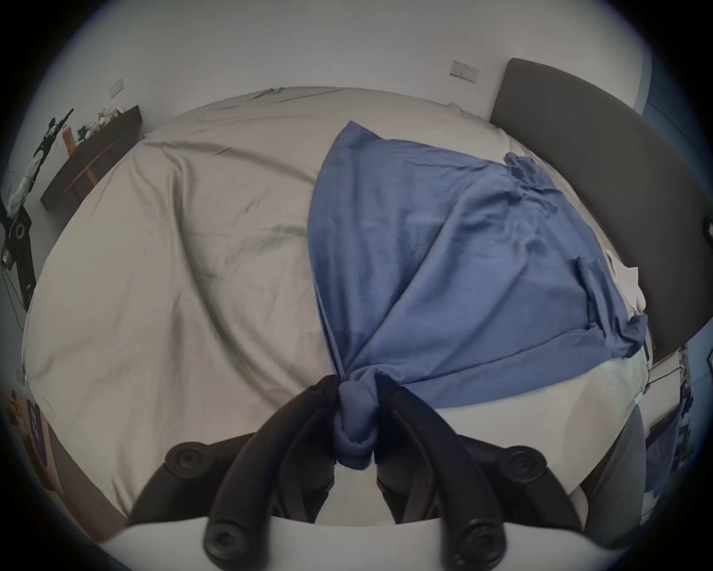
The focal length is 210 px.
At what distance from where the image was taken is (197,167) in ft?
0.94

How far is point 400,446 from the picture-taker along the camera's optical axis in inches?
2.54

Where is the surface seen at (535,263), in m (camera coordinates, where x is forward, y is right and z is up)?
(0.219, 0.240, 0.030)

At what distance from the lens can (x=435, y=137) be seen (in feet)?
1.41

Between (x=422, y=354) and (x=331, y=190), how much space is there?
21.1 centimetres

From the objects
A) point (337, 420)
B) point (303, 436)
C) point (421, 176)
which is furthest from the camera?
point (421, 176)

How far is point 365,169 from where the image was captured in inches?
11.40

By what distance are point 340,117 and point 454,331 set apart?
56.9cm

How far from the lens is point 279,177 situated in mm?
264

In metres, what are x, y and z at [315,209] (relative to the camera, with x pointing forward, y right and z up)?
(0.226, -0.046, 0.085)

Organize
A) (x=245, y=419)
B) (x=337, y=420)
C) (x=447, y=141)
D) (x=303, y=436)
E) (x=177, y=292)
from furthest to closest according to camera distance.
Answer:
(x=447, y=141) > (x=177, y=292) > (x=245, y=419) > (x=337, y=420) > (x=303, y=436)

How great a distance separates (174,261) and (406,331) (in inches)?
9.55

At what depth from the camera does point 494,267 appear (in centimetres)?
20.1

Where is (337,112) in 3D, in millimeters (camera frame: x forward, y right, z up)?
(478, -55, 496)

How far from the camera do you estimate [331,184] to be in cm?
25.3

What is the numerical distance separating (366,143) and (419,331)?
35.6cm

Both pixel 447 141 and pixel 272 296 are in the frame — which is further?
pixel 447 141

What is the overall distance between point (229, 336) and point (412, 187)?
285mm

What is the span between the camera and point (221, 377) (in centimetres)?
12.9

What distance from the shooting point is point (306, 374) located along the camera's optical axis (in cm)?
14.3

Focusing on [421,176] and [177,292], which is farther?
[421,176]

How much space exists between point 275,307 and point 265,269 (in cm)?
4.1

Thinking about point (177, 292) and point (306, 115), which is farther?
point (306, 115)
